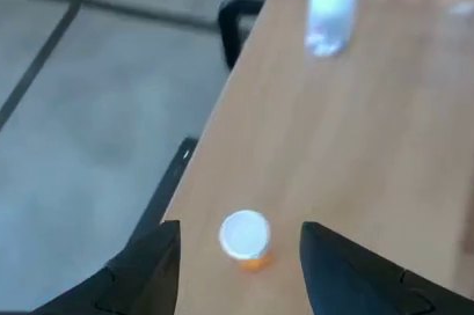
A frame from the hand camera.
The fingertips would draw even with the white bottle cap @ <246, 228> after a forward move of 3 in.
